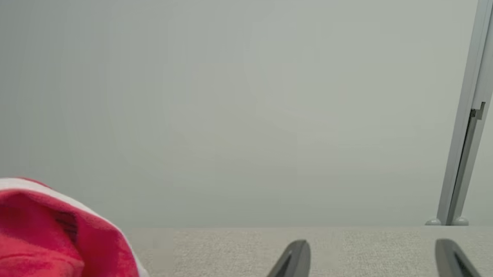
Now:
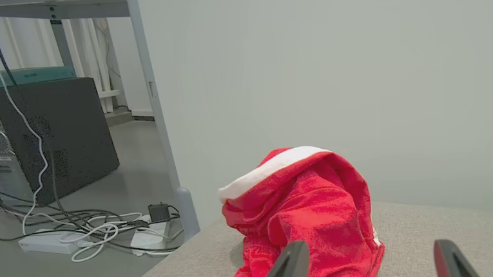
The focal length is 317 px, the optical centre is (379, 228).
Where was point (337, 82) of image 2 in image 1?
[164, 73]
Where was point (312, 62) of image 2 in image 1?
[124, 46]
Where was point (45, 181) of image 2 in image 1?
out of view
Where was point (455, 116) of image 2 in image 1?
[321, 114]
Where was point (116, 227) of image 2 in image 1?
out of view
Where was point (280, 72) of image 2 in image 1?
[78, 59]
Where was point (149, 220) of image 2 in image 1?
out of view
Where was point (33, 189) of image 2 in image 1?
out of view
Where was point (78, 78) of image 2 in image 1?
out of view
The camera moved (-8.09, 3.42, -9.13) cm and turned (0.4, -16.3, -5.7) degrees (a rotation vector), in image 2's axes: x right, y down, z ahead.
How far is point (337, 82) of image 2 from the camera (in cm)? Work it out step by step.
Match in image 1: (164, 73)
Lens distortion: too large to triangulate
Depth ≈ 67.7 cm
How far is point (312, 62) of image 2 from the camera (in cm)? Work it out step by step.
Match in image 1: (124, 46)
Lens distortion: too large to triangulate
Depth ≈ 66.2 cm
